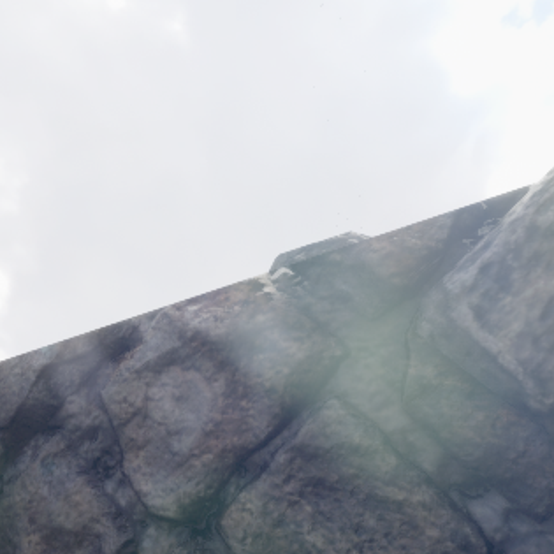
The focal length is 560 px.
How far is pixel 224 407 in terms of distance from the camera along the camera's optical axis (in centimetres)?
137

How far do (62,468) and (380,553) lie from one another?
2.70 feet

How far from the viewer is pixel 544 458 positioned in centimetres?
115

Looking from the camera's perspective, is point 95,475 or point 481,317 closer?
point 481,317

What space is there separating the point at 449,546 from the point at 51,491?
959 mm

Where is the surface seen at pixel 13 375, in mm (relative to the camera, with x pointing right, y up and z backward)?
(-813, -307, -1593)

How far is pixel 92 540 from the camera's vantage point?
131 cm

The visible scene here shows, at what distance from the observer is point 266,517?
123 cm

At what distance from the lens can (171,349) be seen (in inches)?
58.0

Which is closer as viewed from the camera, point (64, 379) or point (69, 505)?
point (69, 505)

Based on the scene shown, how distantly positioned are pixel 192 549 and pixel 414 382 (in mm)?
619

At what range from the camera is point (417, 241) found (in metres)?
1.41

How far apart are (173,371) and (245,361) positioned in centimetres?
20

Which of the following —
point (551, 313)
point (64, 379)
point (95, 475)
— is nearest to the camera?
point (551, 313)

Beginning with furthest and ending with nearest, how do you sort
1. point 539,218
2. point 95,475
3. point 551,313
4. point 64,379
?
1. point 64,379
2. point 95,475
3. point 539,218
4. point 551,313

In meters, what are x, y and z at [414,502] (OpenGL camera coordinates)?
(0.26, -0.45, -1.18)

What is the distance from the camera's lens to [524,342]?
1195 mm

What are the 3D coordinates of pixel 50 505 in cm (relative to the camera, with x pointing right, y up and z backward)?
(-61, -61, -138)

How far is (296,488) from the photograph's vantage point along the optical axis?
1.24 metres

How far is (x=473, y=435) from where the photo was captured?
120cm

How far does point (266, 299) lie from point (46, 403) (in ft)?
2.31

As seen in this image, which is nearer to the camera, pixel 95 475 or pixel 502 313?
pixel 502 313

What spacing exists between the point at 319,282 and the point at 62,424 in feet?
2.63
